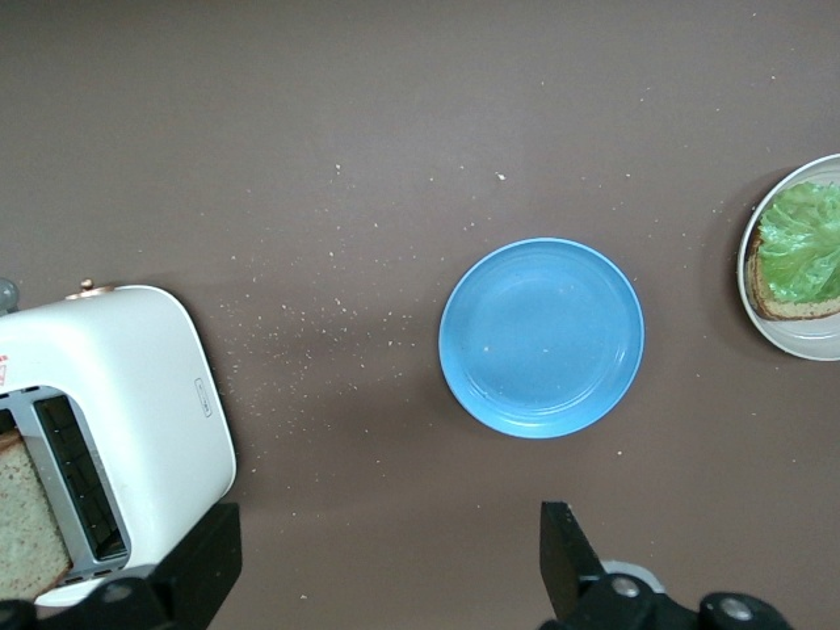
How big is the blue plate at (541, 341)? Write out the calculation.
Real size ≈ 19.8 cm
Opposite edges: (468, 411), (614, 265)
Size in pixels = √((614 − 468)² + (411 − 265)²) = 206 px
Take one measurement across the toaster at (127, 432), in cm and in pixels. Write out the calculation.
Real size ≈ 15.7 cm
Opposite edges: (29, 453), (222, 413)
Size in pixels = √((222 − 29)² + (453 − 413)²) = 197 px
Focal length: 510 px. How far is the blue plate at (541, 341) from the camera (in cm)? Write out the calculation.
Distance = focal length × real size ÷ size in pixels = 510 × 19.8 ÷ 206 = 49.0 cm
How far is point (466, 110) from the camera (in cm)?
47.4
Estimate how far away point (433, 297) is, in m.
0.504
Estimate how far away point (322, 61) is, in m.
0.463
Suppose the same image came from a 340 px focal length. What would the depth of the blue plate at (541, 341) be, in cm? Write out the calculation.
Distance = focal length × real size ÷ size in pixels = 340 × 19.8 ÷ 206 = 32.7 cm
